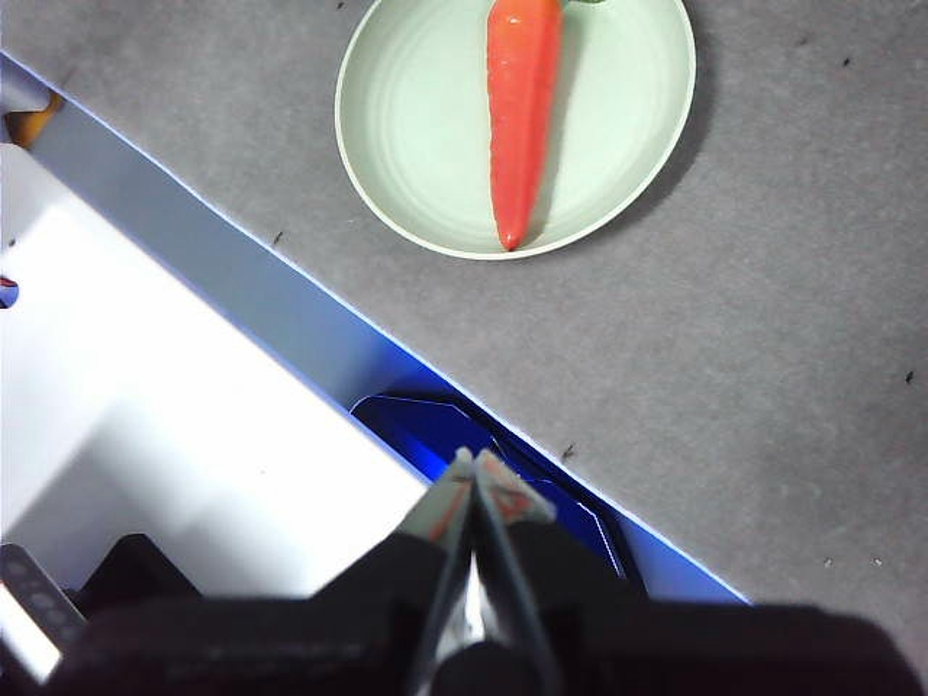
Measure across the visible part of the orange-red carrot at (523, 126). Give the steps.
Physical size ~ 3.2 cm
Endpoints: (489, 125), (548, 127)
Size in the image = sqrt((548 - 489)**2 + (127 - 125)**2) = 59 px
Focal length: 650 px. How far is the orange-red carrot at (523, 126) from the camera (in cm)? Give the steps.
Distance = focal length * physical size / size in the image = 650 * 3.2 / 59 = 35.3 cm
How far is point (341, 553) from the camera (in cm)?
35.7
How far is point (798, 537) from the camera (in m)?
0.30
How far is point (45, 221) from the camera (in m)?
0.45
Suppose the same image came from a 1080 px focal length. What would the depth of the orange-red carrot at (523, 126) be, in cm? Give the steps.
Distance = focal length * physical size / size in the image = 1080 * 3.2 / 59 = 58.6 cm
